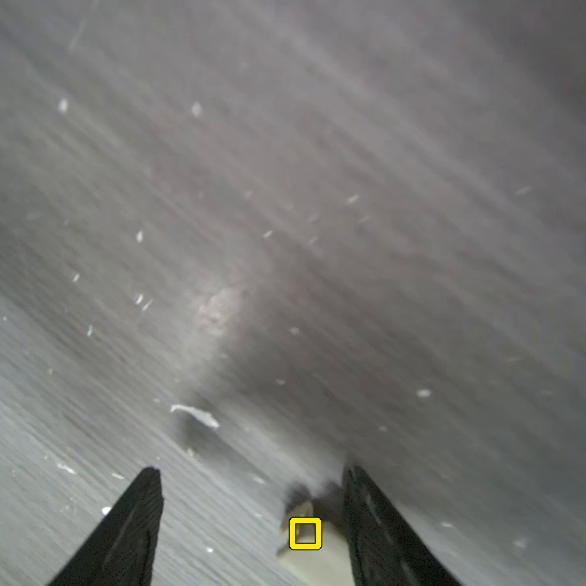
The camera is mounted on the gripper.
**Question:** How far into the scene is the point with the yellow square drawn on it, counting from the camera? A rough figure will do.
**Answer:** 10 cm

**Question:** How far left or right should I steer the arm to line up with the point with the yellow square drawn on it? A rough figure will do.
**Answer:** 2 cm to the right

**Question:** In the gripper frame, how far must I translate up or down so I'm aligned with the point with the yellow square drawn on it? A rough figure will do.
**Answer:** 2 cm down

